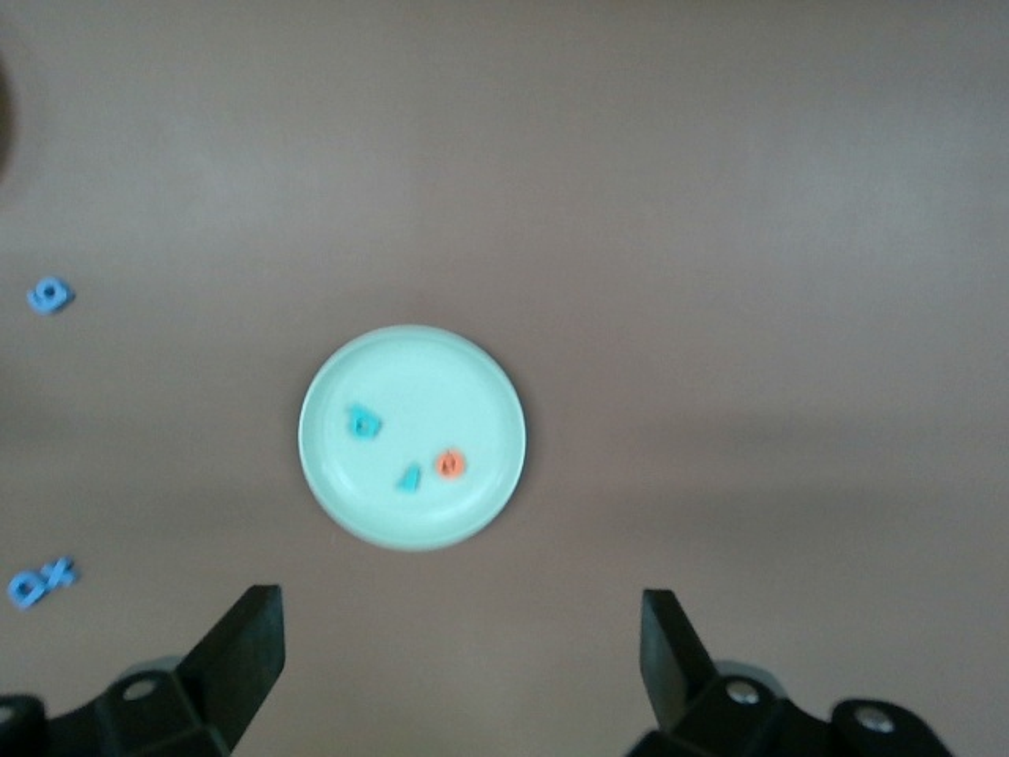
To fit around the green plate at column 412, row 429, the fingers should spread 7.8 inches.
The camera is separated from the green plate at column 412, row 429 by 21.9 inches.
